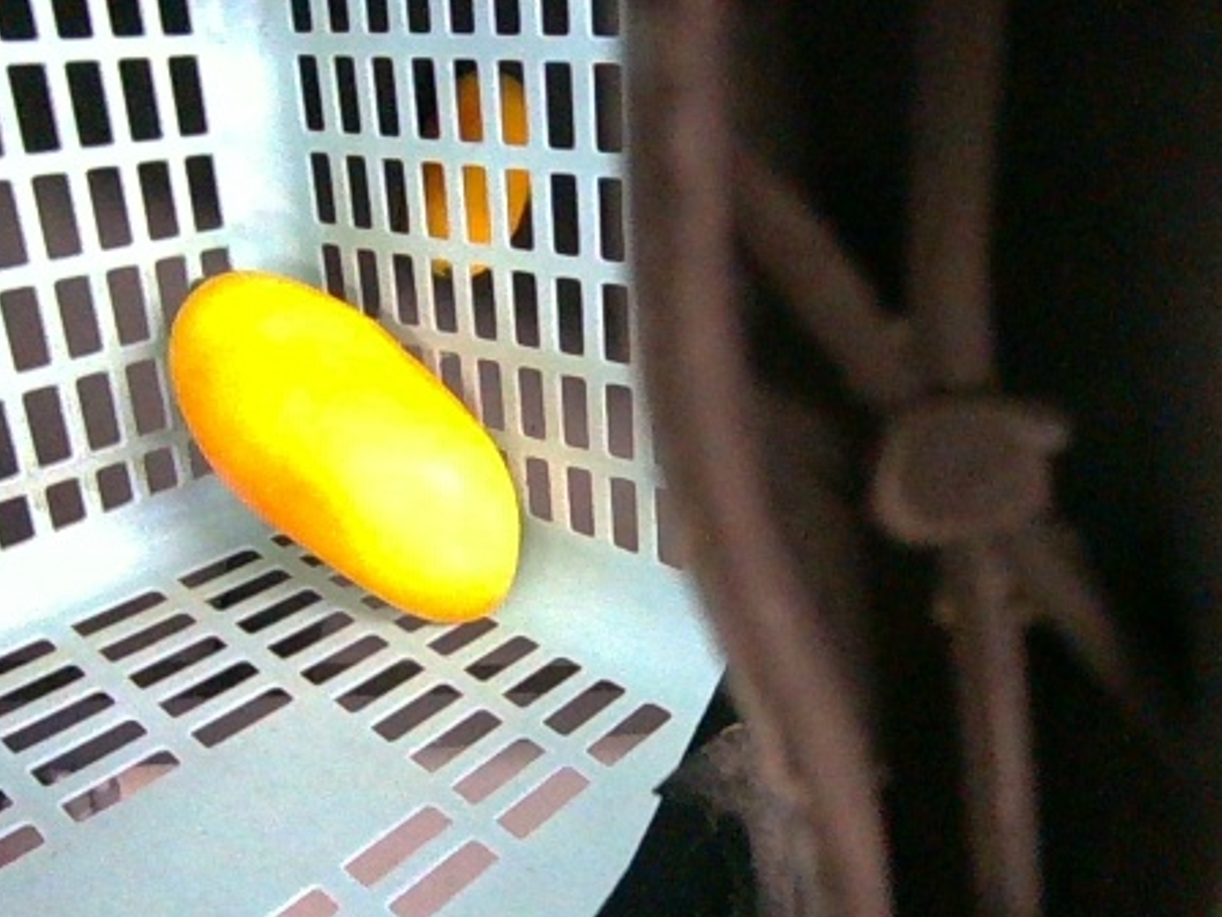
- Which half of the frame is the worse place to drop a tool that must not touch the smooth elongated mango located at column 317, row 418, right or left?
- left
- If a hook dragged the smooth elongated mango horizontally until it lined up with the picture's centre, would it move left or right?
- right
